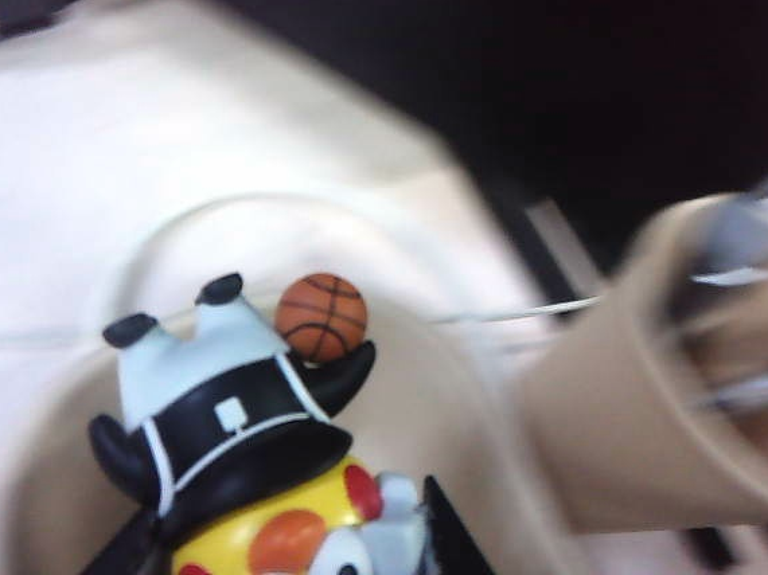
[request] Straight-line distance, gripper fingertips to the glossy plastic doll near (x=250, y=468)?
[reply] The gap between the jaw tips and the glossy plastic doll near (x=250, y=468) is about 0.02 metres.
